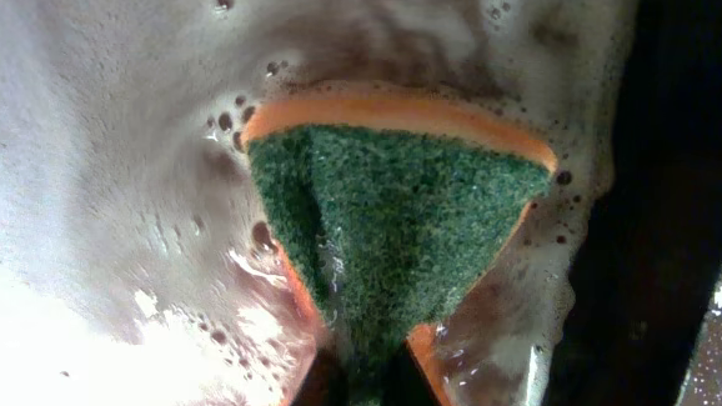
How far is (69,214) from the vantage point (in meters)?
0.091

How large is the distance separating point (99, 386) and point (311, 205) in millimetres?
78

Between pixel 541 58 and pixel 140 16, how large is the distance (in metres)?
0.081

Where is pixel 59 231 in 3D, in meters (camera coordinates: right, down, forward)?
(-0.068, 0.007, 0.092)

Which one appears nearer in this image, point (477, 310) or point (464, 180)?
point (464, 180)

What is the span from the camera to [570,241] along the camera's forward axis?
0.309 feet

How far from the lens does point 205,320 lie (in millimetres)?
99

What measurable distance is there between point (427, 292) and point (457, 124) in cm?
3.6

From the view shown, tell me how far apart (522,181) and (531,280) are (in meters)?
0.029

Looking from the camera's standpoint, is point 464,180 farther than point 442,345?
No

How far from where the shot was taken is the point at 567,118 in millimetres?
85

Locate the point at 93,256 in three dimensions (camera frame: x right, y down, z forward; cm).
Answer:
(-6.2, 1.2, 9.4)

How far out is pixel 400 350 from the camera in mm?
85

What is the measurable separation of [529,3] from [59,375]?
14.0 centimetres

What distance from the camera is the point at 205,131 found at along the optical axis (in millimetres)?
88

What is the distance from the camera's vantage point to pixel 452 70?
0.277 feet

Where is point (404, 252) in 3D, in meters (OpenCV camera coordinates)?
(0.009, 0.010, 0.083)

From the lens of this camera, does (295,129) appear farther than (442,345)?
No

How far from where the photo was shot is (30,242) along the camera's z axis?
94 mm

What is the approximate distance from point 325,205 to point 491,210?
0.034 meters

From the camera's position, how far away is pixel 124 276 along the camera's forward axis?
0.095 m
